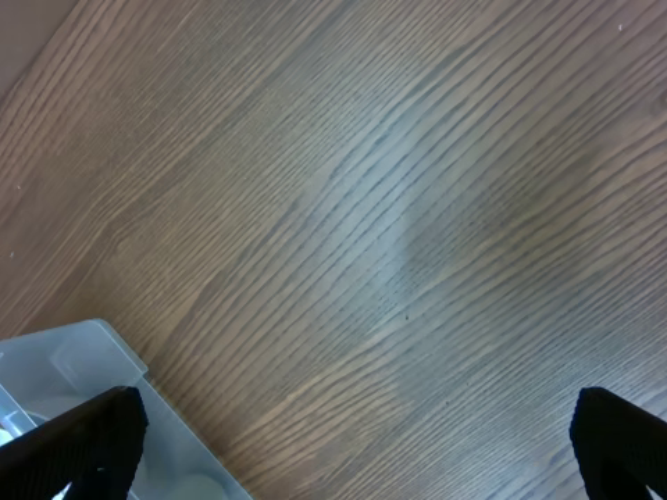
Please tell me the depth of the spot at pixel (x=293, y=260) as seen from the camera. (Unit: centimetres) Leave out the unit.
37.1
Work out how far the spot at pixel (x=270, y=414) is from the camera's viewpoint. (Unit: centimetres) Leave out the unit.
39.5
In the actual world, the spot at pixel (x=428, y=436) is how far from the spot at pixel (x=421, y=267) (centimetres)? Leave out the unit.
14.0
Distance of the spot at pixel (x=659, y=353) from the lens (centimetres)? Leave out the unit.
31.5
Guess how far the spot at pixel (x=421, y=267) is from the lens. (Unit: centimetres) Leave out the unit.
34.8
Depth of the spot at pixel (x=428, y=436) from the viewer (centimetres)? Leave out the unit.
36.4
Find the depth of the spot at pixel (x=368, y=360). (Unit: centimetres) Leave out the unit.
36.7
